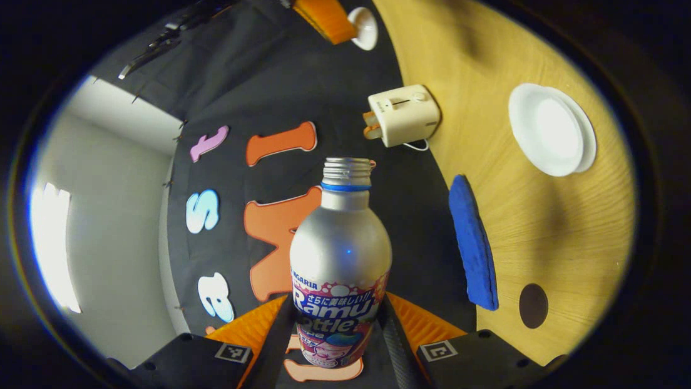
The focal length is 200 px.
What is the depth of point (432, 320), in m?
0.089
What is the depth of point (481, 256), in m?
0.328
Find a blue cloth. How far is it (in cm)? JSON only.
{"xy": [470, 230], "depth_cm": 37.2}
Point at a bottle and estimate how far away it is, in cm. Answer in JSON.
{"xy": [342, 243], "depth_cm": 9.1}
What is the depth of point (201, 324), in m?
0.582
